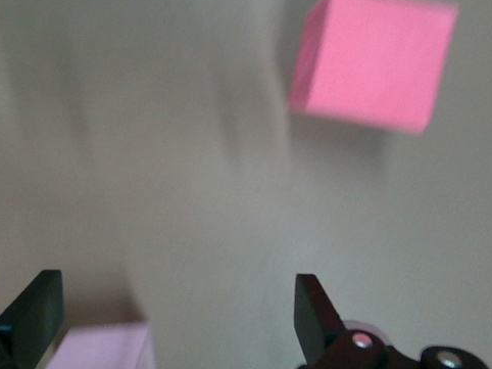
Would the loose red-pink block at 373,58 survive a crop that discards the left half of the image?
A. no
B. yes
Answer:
B
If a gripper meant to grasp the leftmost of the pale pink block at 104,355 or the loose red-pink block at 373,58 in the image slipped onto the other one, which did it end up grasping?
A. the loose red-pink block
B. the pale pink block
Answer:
A
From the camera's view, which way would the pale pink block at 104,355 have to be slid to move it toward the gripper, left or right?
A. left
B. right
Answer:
B
